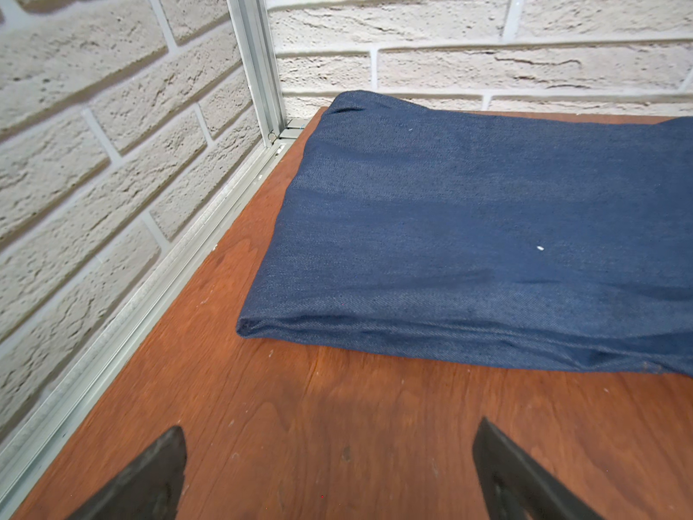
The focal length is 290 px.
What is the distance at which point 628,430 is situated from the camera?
149 mm

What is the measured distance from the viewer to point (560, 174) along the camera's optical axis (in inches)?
9.44

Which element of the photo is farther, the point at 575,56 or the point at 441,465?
the point at 575,56

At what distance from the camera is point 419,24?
1.151ft

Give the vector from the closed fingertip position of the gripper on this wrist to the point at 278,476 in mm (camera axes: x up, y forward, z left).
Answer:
(-49, 51, 29)

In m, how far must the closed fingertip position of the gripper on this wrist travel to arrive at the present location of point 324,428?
0.073

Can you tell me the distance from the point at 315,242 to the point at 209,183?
0.227m

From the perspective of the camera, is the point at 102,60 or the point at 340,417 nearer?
the point at 340,417

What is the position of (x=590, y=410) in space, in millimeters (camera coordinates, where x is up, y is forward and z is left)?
(-73, 156, -126)

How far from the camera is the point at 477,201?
24.3cm

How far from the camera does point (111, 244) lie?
0.821 feet

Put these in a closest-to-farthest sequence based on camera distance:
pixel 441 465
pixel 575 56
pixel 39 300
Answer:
pixel 441 465
pixel 39 300
pixel 575 56

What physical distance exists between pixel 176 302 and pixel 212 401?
0.087 meters

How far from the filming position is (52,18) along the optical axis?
0.629 ft

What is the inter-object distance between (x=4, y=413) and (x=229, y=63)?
1.275 feet

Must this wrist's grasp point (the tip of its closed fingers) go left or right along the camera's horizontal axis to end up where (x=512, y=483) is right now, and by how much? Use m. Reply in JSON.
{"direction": "right", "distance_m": 0.048}

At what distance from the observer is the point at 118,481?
2.58 inches

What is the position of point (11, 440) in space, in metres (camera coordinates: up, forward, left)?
(-0.124, 0.196, 0.248)

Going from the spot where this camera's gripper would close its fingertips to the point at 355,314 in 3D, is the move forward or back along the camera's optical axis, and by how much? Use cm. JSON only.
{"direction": "forward", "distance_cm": 7.2}

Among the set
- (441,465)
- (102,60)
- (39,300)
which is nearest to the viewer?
(441,465)

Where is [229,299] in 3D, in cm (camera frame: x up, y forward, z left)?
(-2.9, 22.1, 9.2)

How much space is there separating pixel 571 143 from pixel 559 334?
0.174 metres

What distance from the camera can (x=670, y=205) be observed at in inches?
8.36

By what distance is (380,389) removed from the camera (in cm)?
16.9

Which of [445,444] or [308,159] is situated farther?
[308,159]

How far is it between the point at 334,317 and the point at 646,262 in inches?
7.59

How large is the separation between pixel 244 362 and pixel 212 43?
1.122 feet
